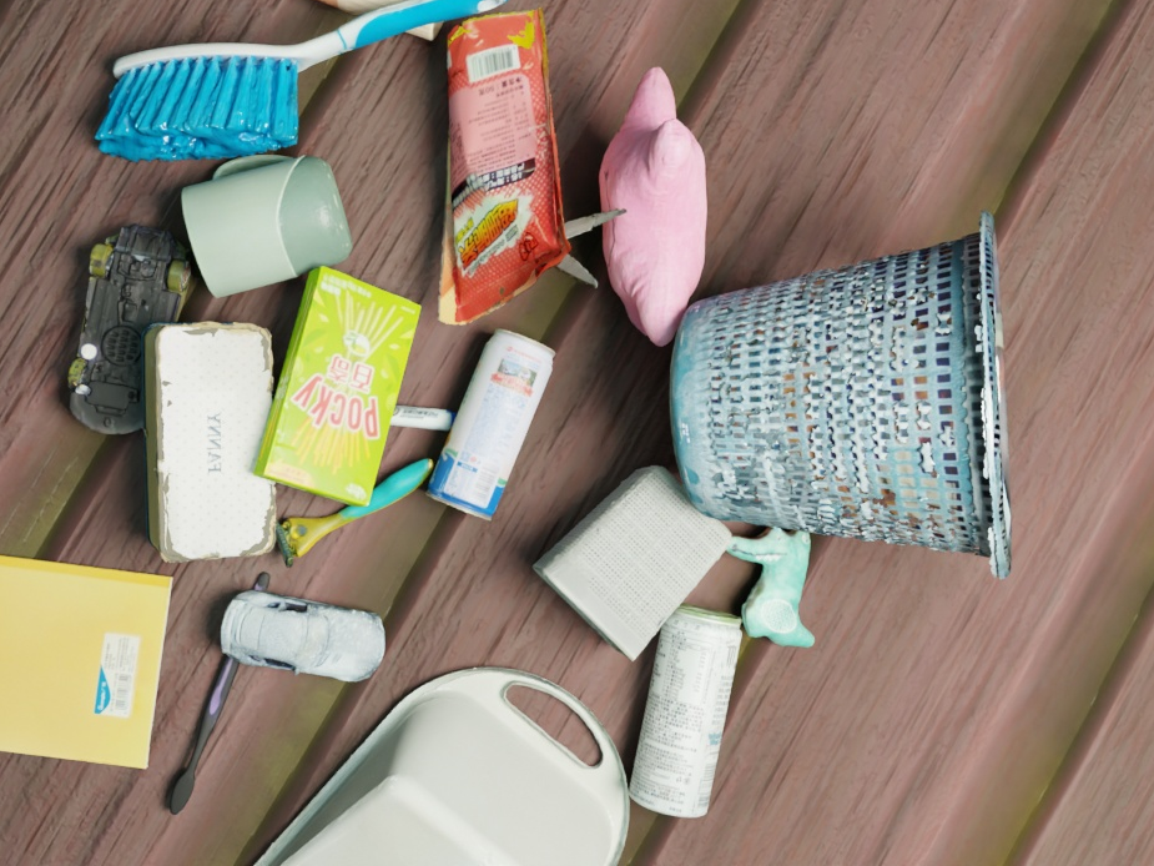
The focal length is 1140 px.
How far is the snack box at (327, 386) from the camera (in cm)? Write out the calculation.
Endpoints: (365, 282), (311, 492)
True span: about 15.7 cm
Span in pixels = sqrt((365 - 311)^2 + (492 - 282)^2) = 217 px
Distance from the camera = focal length * true span / span in pixels = 1140 * 15.7 / 217 = 82.5 cm
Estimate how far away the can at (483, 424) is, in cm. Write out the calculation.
Endpoints: (525, 336), (455, 509)
True span: about 13.8 cm
Span in pixels = sqrt((525 - 455)^2 + (509 - 336)^2) = 187 px
Distance from the camera = focal length * true span / span in pixels = 1140 * 13.8 / 187 = 84.1 cm
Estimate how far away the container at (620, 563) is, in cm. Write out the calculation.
Endpoints: (680, 485), (567, 603)
True span: about 11.8 cm
Span in pixels = sqrt((680 - 567)^2 + (603 - 485)^2) = 163 px
Distance from the camera = focal length * true span / span in pixels = 1140 * 11.8 / 163 = 82.5 cm
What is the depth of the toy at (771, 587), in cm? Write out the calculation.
Endpoints: (776, 527), (776, 644)
True span: about 8.8 cm
Span in pixels = 644 - 527 = 117 px
Distance from the camera = focal length * true span / span in pixels = 1140 * 8.8 / 117 = 85.7 cm
